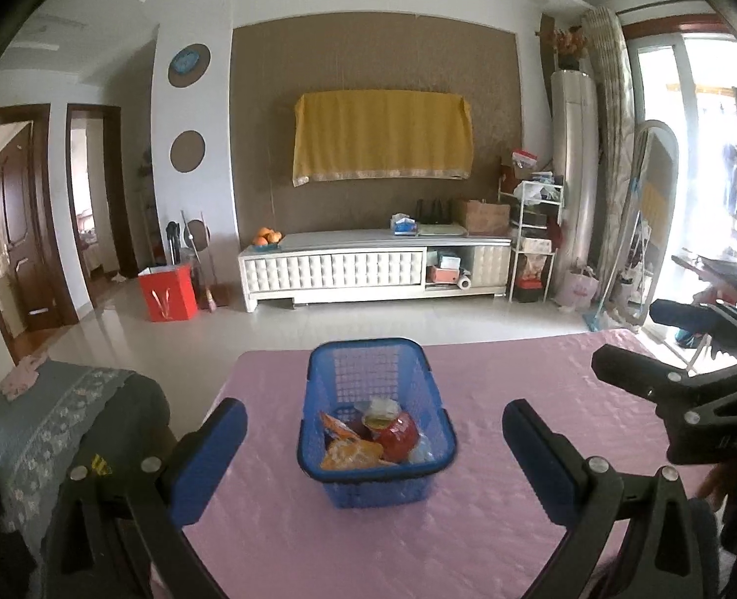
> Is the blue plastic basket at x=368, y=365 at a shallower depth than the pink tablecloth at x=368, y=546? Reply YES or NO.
NO
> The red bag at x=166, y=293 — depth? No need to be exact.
approx. 1.6 meters
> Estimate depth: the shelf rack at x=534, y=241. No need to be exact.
approx. 1.7 meters
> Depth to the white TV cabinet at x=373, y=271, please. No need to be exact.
approx. 1.8 meters
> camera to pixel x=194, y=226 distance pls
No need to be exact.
approx. 1.8 meters
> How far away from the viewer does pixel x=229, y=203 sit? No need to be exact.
approx. 1.8 meters
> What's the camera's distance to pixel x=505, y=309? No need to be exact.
approx. 1.8 meters
